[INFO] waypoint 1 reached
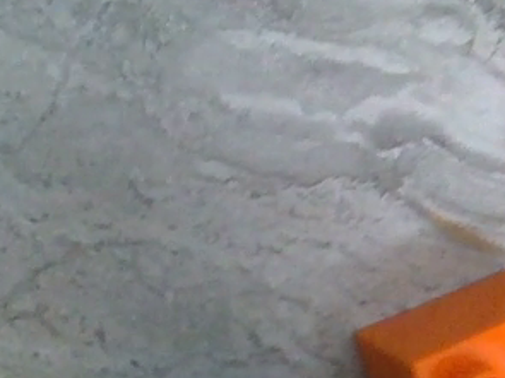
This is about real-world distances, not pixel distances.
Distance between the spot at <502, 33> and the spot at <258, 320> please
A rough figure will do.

0.07 m or so.

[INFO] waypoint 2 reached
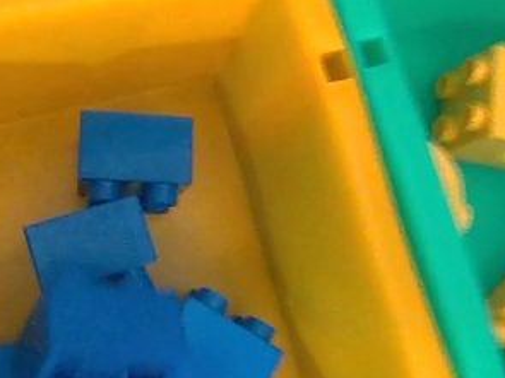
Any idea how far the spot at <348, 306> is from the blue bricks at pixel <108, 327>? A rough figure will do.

My estimate is 0.06 m.

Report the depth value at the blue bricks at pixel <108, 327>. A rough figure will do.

0.15 m from the camera.

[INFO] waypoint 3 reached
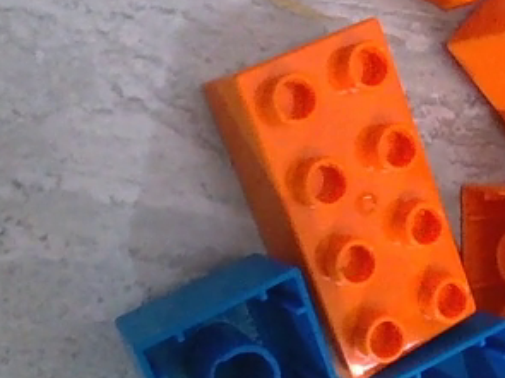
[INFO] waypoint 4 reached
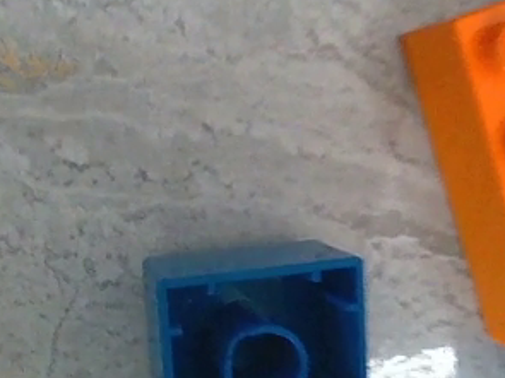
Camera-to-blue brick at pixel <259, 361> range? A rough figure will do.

That's 0.11 m.

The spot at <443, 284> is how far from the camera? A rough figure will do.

The camera is 0.13 m from the spot at <443, 284>.

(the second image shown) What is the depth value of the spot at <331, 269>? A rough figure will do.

The depth is 0.17 m.

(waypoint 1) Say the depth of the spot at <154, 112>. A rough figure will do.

It's about 0.10 m away.

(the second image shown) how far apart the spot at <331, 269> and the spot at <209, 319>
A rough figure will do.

Approximately 0.04 m.

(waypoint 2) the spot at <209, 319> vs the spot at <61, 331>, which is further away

The spot at <209, 319> is the farther one.

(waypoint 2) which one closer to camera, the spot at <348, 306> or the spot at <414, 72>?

The spot at <348, 306>.

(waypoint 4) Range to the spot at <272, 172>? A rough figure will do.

I'd say 0.12 m.

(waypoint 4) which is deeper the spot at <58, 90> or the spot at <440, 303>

That's the spot at <440, 303>.

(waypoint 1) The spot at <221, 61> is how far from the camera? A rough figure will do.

Its depth is about 0.10 m.

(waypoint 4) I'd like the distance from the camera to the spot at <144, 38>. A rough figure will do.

The camera is 0.11 m from the spot at <144, 38>.

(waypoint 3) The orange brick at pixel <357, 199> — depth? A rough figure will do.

Roughly 0.13 m.

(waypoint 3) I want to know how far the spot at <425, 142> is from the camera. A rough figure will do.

About 0.15 m.

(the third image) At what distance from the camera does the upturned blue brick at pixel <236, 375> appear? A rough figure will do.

About 0.12 m.

